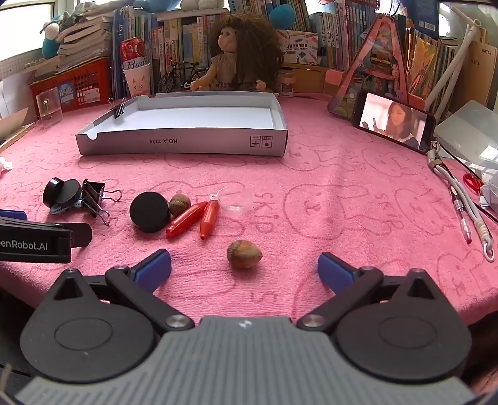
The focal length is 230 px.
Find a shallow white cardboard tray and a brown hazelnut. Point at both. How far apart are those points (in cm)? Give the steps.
Shallow white cardboard tray: pixel (183, 142), depth ≈ 27.0 cm
Brown hazelnut: pixel (244, 254), depth ≈ 14.6 cm
Difference across the image ≈ 12.8 cm
Depth difference = 27.0 - 14.6 = 12.4 cm
Total distance = sqrt(difference across the image^2 + depth difference^2) = sqrt(12.8^2 + 12.4^2) = 17.8 cm
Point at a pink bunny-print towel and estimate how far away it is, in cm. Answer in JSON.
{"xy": [341, 202], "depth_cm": 21.4}
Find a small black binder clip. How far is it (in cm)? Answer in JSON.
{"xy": [118, 107], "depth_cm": 37.1}
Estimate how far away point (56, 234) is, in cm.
11.3
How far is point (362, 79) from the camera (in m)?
0.382
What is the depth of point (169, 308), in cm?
6.2
